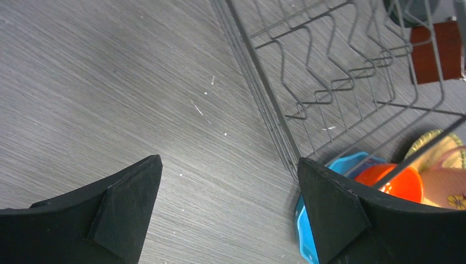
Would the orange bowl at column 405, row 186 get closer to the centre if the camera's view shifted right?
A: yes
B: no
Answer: A
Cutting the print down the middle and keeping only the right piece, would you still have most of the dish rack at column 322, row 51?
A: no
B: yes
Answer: B
